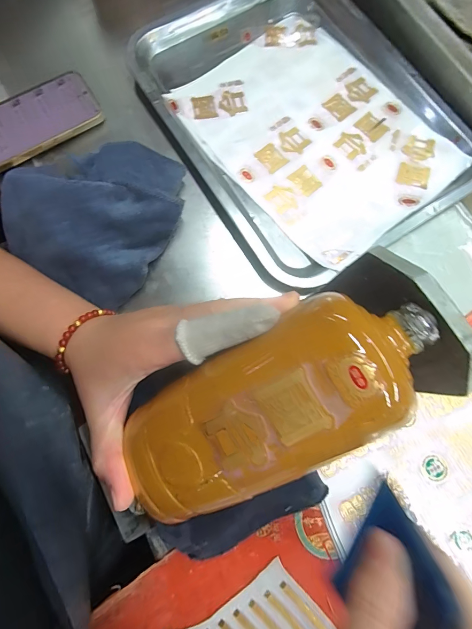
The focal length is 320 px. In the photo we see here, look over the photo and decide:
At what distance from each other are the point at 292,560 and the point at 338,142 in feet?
1.291

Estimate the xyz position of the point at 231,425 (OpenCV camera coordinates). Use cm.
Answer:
(-0.3, 5.6, 16.9)

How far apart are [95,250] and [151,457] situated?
18.1 centimetres

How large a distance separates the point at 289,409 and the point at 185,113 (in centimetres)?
33.0

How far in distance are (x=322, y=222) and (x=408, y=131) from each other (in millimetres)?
146

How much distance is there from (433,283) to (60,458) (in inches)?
10.23

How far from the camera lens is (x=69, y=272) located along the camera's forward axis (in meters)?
0.280

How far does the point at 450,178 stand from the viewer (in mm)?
332

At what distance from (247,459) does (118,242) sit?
0.213 meters

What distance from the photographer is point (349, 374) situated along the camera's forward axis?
15.3 centimetres

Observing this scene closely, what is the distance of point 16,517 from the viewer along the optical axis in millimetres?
175

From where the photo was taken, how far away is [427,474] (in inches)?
11.15

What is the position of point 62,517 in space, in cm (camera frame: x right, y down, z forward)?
(-10.9, 12.5, 20.6)

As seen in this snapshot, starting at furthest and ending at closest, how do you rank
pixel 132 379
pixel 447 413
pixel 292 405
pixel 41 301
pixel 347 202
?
1. pixel 347 202
2. pixel 447 413
3. pixel 41 301
4. pixel 132 379
5. pixel 292 405

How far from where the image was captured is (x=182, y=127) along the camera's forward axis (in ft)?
1.061

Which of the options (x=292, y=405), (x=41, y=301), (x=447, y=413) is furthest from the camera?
(x=447, y=413)

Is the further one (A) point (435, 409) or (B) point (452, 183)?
(B) point (452, 183)

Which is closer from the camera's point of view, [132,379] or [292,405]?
[292,405]

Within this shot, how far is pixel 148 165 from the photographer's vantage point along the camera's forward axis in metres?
0.301

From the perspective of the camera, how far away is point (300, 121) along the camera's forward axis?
1.128 feet

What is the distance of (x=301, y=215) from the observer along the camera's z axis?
32.6 centimetres

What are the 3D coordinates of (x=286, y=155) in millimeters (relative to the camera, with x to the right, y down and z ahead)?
(53, -174, 337)

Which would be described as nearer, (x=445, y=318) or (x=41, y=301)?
(x=445, y=318)
